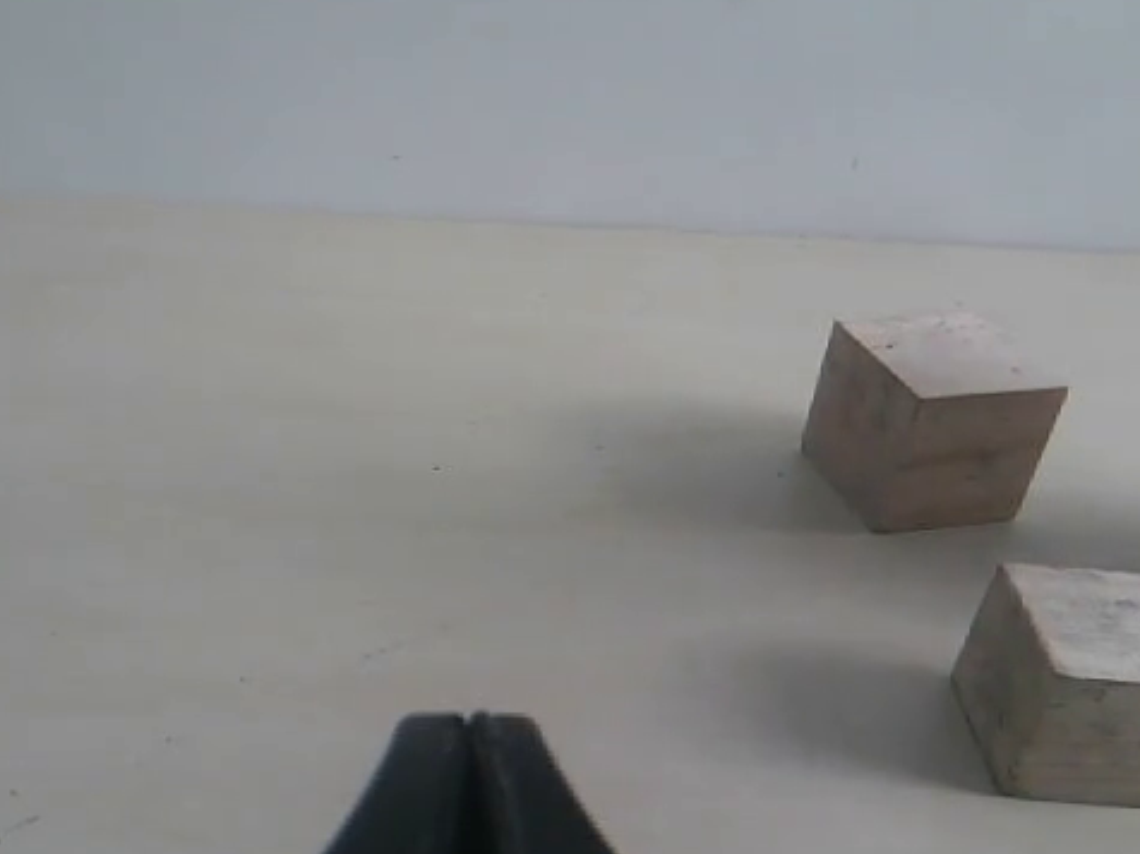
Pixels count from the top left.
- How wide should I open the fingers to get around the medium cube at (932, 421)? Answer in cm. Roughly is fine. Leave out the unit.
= 9
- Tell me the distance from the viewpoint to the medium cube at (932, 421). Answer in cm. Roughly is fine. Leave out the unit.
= 41
